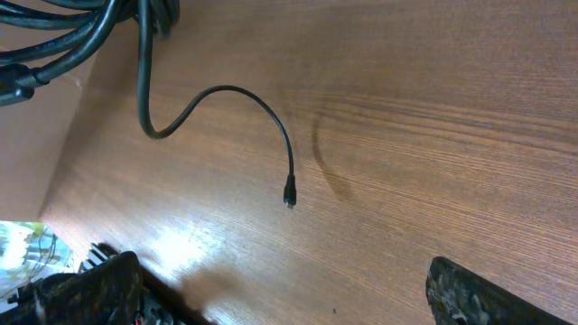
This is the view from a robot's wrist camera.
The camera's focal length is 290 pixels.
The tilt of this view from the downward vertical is 35 degrees.
